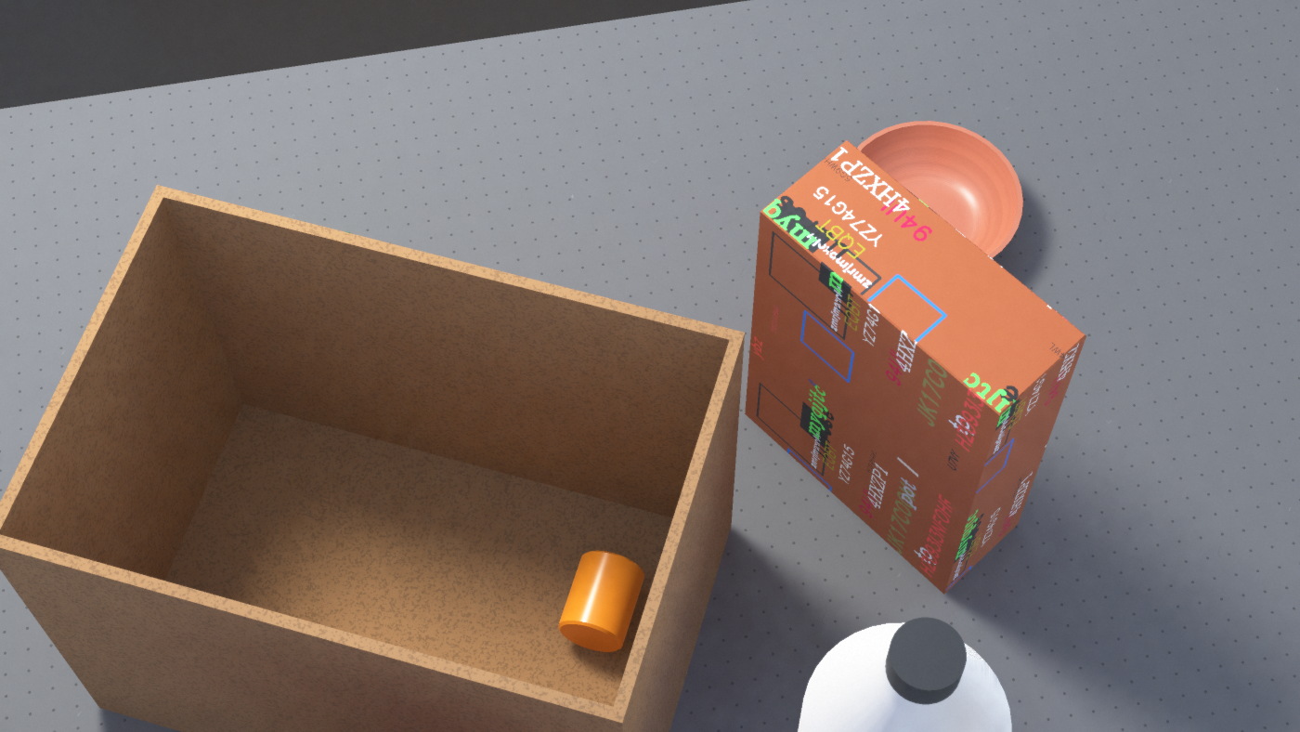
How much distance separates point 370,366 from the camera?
3.601ft

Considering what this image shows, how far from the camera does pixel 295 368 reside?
1.127 metres

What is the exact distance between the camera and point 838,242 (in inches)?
38.97

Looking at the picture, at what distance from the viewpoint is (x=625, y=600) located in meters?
1.097

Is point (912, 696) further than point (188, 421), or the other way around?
point (188, 421)

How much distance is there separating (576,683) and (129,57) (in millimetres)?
1454

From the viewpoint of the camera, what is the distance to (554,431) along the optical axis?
110.1cm

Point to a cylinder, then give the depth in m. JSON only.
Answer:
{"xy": [601, 601], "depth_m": 1.090}

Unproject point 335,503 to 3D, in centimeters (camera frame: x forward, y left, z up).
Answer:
(115.9, 17.9, -7.8)

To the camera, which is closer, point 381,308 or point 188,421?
point 381,308

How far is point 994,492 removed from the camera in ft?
3.441

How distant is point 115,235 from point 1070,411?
586 mm

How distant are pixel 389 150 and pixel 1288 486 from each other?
0.578m

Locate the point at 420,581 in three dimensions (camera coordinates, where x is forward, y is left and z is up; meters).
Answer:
(1.135, 0.128, -0.120)

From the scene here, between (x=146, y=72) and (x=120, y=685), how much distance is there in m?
1.406

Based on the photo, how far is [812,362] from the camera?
42.02 inches

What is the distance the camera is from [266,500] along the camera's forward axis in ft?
3.807

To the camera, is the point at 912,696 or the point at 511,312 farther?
the point at 511,312
